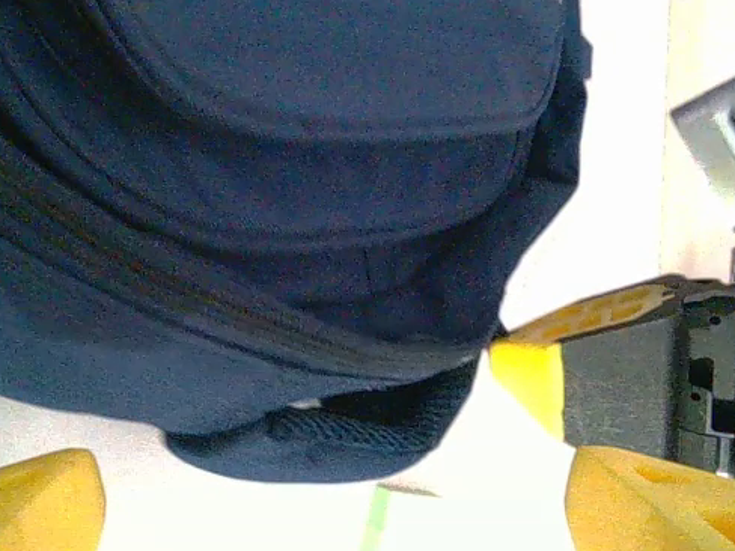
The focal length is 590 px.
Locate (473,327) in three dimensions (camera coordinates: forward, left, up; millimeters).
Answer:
(210, -37, -18)

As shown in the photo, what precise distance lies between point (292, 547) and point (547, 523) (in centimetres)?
25.0

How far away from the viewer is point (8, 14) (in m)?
0.096

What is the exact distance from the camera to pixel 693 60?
0.625m

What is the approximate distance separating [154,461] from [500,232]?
0.153 meters

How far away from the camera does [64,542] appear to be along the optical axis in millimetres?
81

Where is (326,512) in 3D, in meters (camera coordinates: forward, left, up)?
(0.244, 0.017, -0.097)

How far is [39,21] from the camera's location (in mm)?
99

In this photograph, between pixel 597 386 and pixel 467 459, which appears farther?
pixel 467 459

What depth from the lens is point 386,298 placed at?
205mm

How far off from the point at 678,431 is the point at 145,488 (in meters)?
0.166

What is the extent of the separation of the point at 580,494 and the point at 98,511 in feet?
0.247

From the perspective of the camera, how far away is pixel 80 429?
0.163m

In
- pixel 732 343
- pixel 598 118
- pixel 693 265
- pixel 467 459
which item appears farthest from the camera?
pixel 693 265

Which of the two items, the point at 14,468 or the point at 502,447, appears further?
the point at 502,447

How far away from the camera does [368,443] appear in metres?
0.174

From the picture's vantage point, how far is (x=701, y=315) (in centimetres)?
18.1

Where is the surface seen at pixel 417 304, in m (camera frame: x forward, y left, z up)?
(0.212, -0.018, -0.010)

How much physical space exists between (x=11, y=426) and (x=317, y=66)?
12.0cm

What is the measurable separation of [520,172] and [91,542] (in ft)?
0.733

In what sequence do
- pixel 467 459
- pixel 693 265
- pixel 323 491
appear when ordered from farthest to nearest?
pixel 693 265 → pixel 467 459 → pixel 323 491

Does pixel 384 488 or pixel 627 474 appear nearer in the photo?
pixel 627 474

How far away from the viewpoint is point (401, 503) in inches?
10.88
